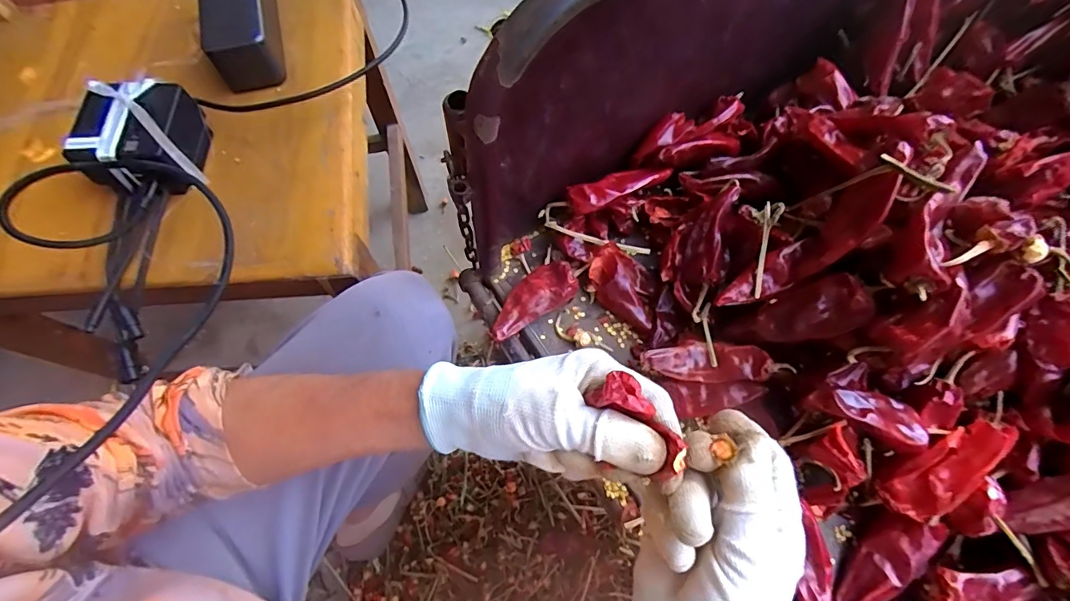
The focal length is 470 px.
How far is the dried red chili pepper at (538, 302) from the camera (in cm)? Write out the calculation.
Endpoints: (491, 331), (577, 278)
Real span ≈ 8.1 cm
Apparent span = √((577 − 491)² + (331 − 278)²) = 101 px
Distance = focal length × real span ÷ apparent span = 470 × 8.1 ÷ 101 = 37.7 cm
